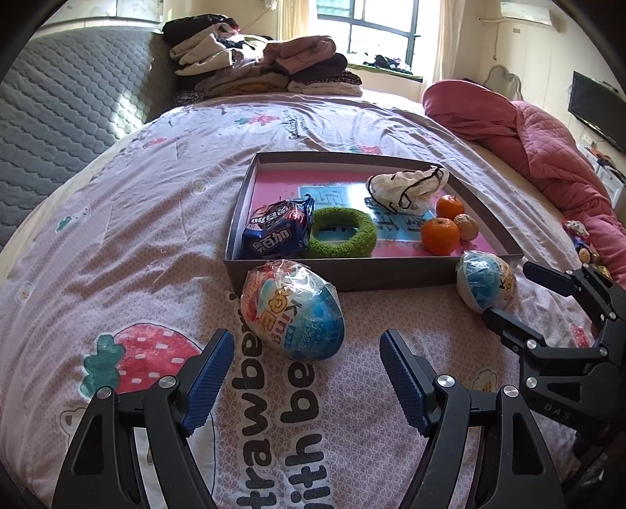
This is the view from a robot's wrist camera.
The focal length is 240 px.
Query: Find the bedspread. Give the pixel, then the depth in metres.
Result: (117,234), 0.216 meters
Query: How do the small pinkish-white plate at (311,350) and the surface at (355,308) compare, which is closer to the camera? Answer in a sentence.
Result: I don't see any small pinkish-white plate in this image.
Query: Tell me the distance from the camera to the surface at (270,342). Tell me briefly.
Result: Maybe 0.131 meters.
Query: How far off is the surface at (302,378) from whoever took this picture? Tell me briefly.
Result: I'd say 0.140 meters.
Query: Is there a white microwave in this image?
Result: No.
